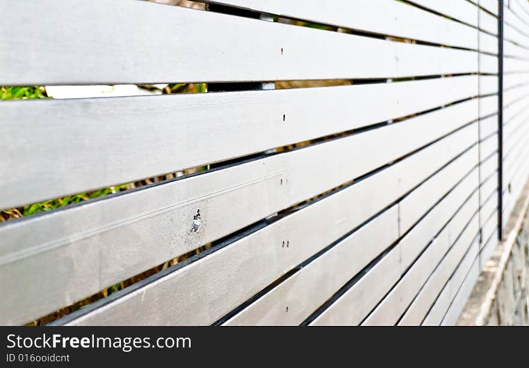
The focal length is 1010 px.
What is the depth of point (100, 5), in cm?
209.6
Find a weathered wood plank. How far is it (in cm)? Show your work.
Position in the image: (266, 257)
Endpoints: (71, 323), (477, 133)
Size in pixels = sqrt((477 - 71)^2 + (323 - 133)^2) = 448 px
Real size ≈ 120.0 cm
Distance = focal length * real size / size in pixels = 1010 * 120.0 / 448 = 270.5 cm
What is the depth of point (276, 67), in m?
2.791
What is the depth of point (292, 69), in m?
2.906
